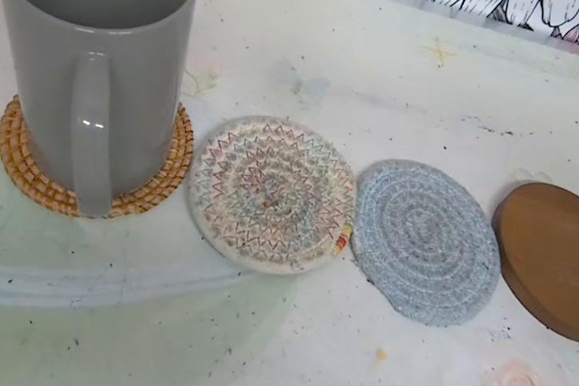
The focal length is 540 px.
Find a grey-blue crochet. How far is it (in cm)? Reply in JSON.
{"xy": [427, 239], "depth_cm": 34.6}
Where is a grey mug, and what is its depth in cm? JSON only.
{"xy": [98, 31], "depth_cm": 20.6}
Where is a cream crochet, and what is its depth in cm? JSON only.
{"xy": [272, 195], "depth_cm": 32.9}
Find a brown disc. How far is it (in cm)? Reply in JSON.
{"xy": [567, 262], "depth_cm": 36.5}
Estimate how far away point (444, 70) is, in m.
0.462
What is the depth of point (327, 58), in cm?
42.6
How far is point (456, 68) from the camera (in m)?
0.469
